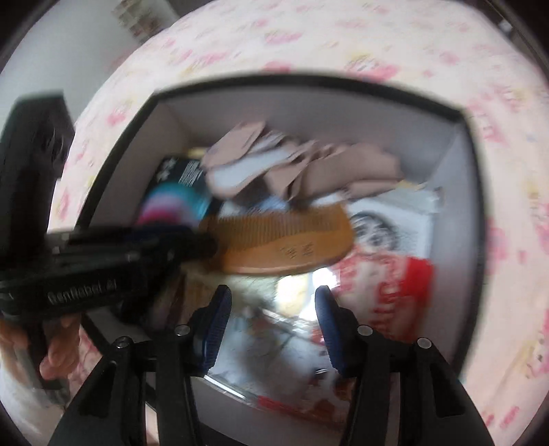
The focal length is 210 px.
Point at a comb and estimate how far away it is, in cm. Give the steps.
Location: (292, 242)
Opposite edges: (275, 211), (281, 275)
Apparent size = sqrt((281 - 275)**2 + (275 - 211)**2) = 64 px
Physical size ~ 4.6 cm
Distance = focal length * physical size / apparent size = 210 * 4.6 / 64 = 15.1 cm
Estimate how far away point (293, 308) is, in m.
0.133
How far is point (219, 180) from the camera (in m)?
0.167
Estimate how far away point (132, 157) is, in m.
0.184
